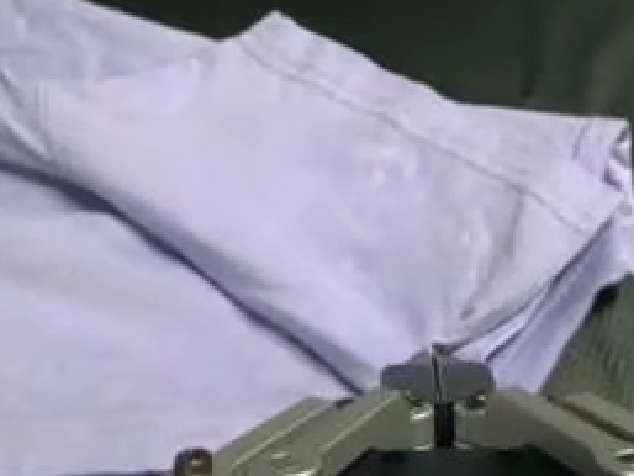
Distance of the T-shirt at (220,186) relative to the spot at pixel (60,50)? about 3.9 in
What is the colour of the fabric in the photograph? The fabric is a pale lavender colour.
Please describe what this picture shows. The picture shows a metallic gripper at the lower edge of the view, with its tips at the edge of a pale garment's sleeve lying on a dark surface.
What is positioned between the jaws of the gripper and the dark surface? A piece of fabric.
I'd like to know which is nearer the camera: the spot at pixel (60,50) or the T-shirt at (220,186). the T-shirt at (220,186)
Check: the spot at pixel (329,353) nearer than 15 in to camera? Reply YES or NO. YES
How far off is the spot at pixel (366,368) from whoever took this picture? about 9.8 in
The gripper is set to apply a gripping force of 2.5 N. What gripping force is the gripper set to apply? 2.5 N.
